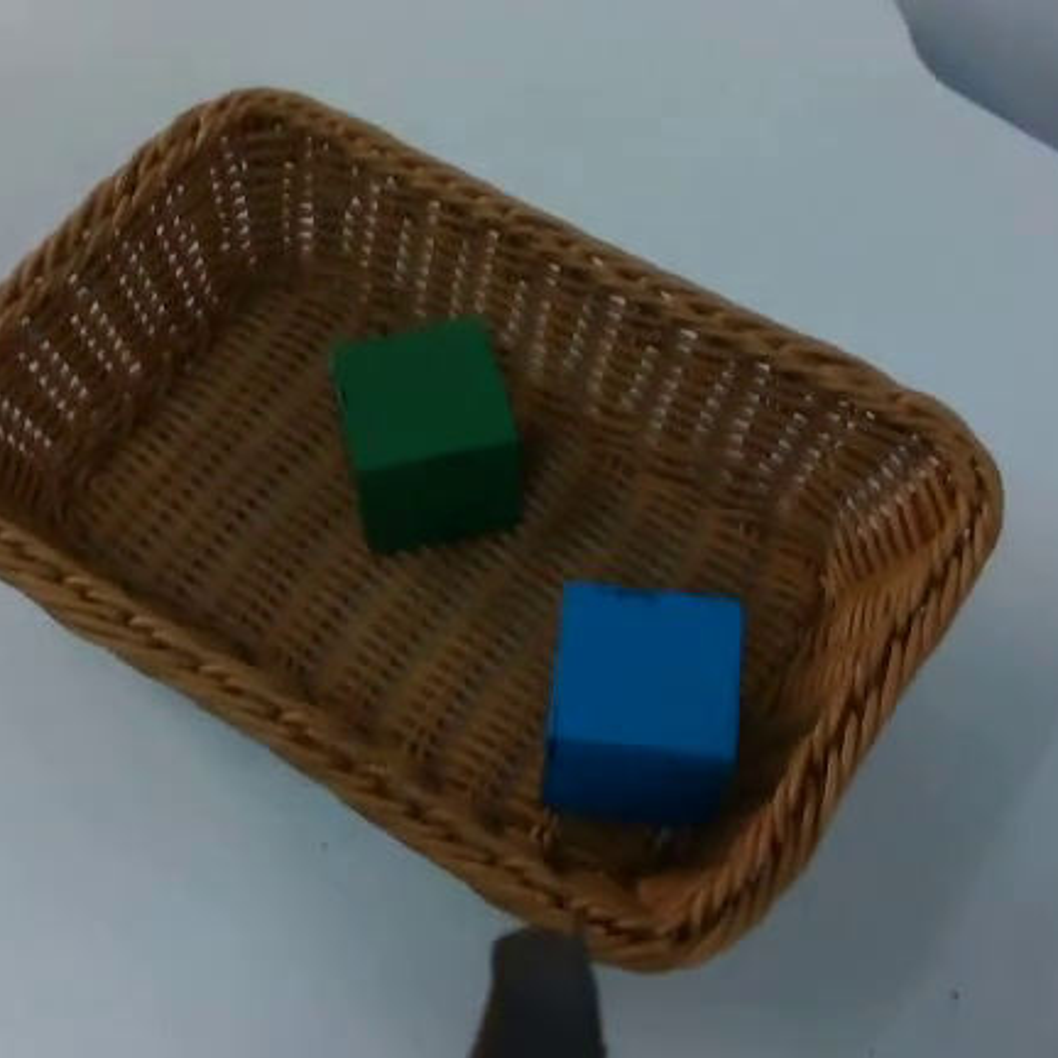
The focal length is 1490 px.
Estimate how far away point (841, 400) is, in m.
0.442
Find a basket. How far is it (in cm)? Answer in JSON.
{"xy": [118, 434], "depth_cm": 50.3}
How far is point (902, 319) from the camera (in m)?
0.530
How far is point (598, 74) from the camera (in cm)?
59.4
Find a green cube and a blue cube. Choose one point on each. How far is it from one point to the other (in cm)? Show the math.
Green cube: pixel (422, 397), depth ≈ 44.5 cm
Blue cube: pixel (647, 679), depth ≈ 39.8 cm
Difference in the image plane ≈ 10.2 cm
Depth difference = 44.5 - 39.8 = 4.7 cm
Straight-line distance = √(difference in the image plane² + depth difference²) = √(10.2² + 4.7²) = 11.2 cm
